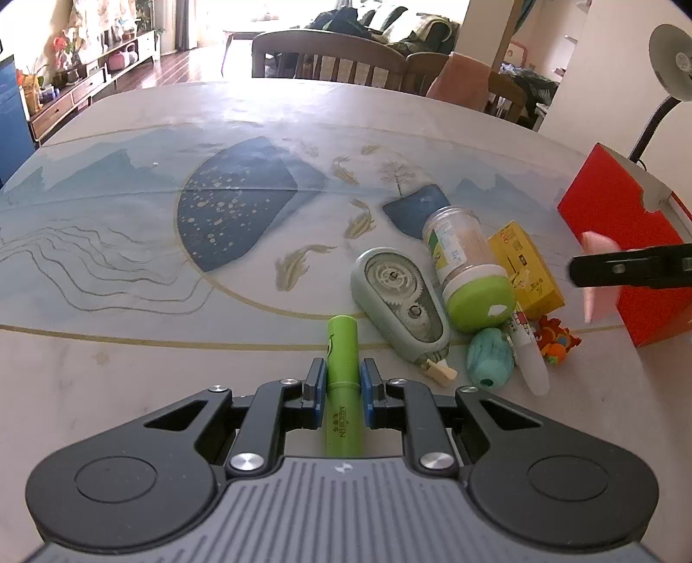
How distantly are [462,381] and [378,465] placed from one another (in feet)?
0.45

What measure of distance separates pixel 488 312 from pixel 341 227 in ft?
0.41

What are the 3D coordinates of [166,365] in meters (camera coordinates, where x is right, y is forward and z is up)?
(-0.098, 0.158, -0.043)

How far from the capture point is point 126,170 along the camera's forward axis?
257 millimetres

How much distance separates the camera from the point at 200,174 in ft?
0.86

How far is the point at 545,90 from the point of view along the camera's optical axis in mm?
2413

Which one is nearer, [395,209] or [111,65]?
[395,209]

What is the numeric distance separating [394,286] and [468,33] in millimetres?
2103

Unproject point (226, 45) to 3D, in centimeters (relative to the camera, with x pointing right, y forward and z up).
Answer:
(-114.3, 237.7, 238.9)

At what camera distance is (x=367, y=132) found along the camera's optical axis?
0.36 meters

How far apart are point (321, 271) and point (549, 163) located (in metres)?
0.47

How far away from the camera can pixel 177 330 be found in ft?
0.56

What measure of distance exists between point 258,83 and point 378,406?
0.51m

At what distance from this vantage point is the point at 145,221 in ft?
0.72

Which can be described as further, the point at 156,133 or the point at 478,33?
the point at 478,33

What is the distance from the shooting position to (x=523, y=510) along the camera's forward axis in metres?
0.04

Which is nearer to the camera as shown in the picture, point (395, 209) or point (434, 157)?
point (395, 209)

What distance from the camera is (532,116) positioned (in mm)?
2609

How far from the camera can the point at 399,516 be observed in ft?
0.15

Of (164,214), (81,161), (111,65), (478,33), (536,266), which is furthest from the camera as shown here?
(111,65)

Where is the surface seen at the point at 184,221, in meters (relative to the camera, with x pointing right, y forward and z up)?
(-0.122, 0.225, 0.051)

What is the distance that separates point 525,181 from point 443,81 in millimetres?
678

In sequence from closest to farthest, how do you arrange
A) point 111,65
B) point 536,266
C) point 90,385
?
point 90,385, point 536,266, point 111,65
